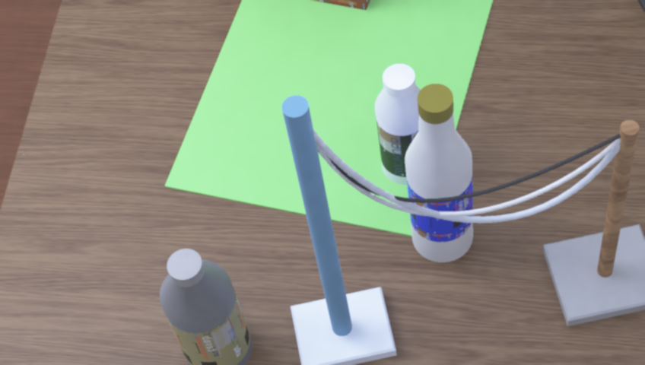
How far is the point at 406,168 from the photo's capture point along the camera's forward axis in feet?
3.683

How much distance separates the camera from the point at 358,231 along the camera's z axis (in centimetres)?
125.5

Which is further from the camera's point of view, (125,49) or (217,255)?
(125,49)

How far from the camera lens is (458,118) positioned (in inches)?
51.69

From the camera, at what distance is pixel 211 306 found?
1084mm

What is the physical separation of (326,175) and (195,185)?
0.137m

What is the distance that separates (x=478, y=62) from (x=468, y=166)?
26.9 cm

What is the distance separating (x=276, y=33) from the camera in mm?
1401

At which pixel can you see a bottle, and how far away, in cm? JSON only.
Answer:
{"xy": [204, 311], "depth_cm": 108.3}

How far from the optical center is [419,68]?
135.3 cm

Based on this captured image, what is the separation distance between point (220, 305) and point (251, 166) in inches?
9.89

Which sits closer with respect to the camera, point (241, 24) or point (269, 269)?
point (269, 269)

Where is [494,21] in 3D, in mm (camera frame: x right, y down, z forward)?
(189, -177, 1379)

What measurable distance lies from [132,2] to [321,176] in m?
0.578

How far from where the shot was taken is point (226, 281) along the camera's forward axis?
1100mm

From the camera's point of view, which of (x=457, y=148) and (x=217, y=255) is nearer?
(x=457, y=148)

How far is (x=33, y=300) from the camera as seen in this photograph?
4.109 feet

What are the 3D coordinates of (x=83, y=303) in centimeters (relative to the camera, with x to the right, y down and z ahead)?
(-23.7, 12.0, 124.5)
